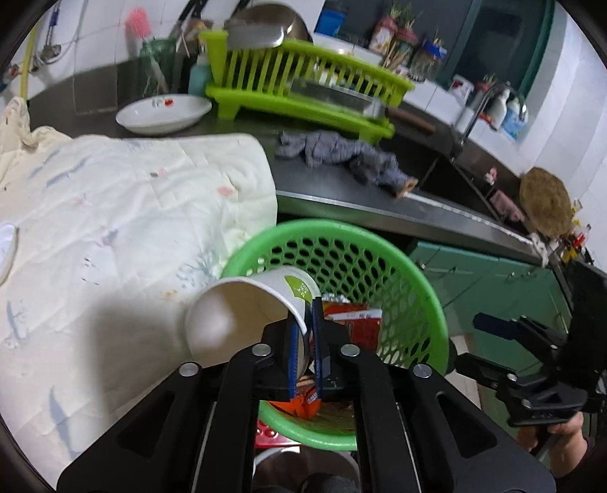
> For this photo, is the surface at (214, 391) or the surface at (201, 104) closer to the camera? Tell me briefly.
the surface at (214, 391)
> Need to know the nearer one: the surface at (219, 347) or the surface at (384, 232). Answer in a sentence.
The surface at (219, 347) is nearer.
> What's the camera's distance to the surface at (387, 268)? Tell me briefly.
31.9 cm.
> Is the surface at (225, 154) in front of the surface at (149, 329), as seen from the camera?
nope
